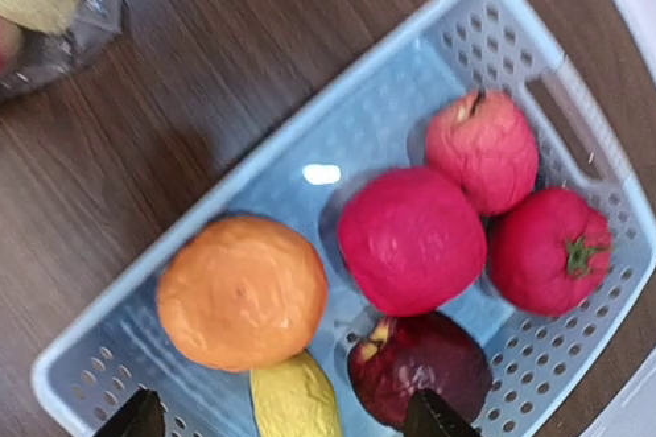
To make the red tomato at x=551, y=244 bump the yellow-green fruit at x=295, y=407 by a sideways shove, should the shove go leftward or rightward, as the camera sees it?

Leftward.

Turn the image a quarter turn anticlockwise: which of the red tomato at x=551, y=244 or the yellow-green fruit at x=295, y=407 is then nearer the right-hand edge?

The yellow-green fruit.

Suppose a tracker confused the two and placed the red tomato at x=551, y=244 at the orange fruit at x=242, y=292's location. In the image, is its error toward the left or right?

Left.

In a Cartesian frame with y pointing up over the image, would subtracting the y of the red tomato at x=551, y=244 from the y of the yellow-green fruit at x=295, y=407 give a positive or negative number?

Negative.

